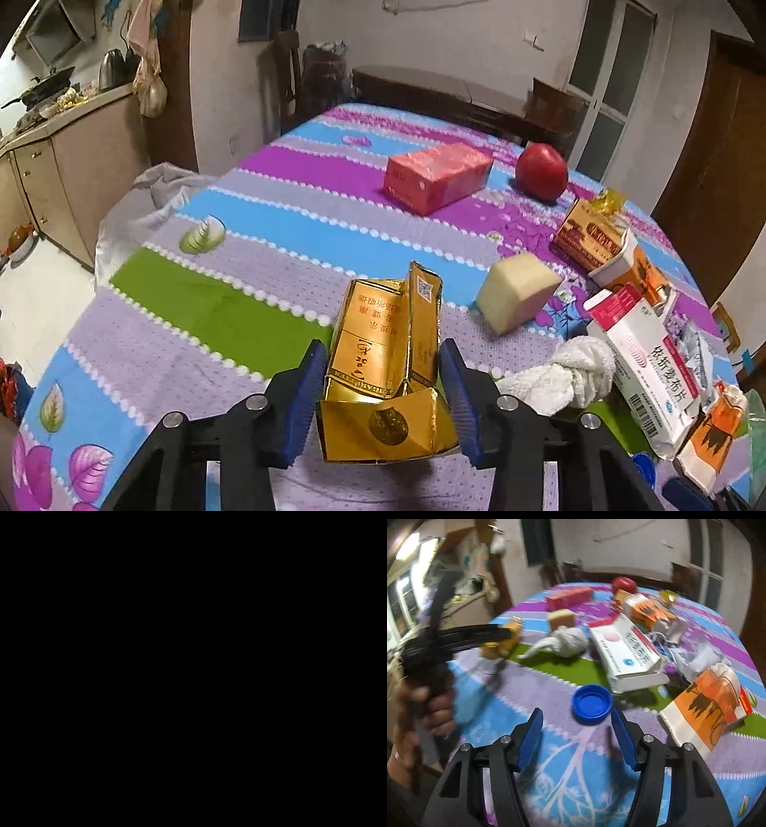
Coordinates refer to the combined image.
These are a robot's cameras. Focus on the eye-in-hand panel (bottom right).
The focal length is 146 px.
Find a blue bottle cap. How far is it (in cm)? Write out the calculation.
Position in the image: (592, 705)
Edge pixels: (571, 705), (612, 705)
Size in pixels = 612 - 571 = 41 px
True size ≈ 4.3 cm
Depth = focal length * true size / size in pixels = 146 * 4.3 / 41 = 15.3 cm
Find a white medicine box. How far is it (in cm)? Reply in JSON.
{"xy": [628, 654], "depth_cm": 16.4}
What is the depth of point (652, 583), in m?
0.830
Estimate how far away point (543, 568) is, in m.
1.546
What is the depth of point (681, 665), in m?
0.135
